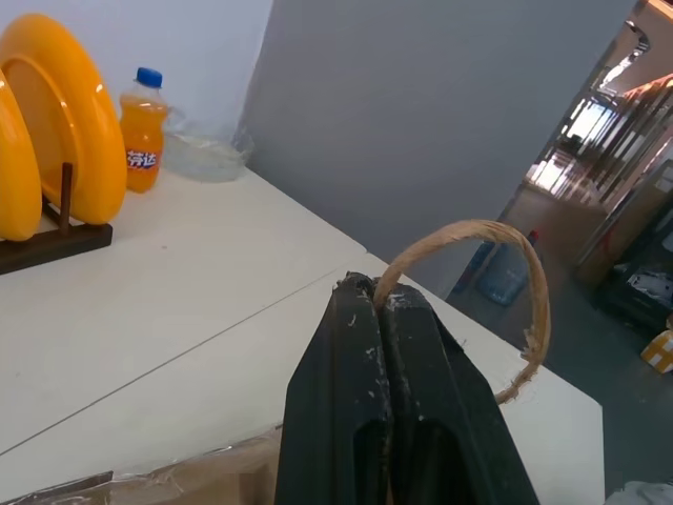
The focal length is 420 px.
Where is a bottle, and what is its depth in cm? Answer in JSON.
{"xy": [143, 105], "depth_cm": 46.9}
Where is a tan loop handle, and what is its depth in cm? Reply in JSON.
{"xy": [475, 228], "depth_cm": 8.3}
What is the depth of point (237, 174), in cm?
68.4
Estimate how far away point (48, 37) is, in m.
0.315
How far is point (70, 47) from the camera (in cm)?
31.5
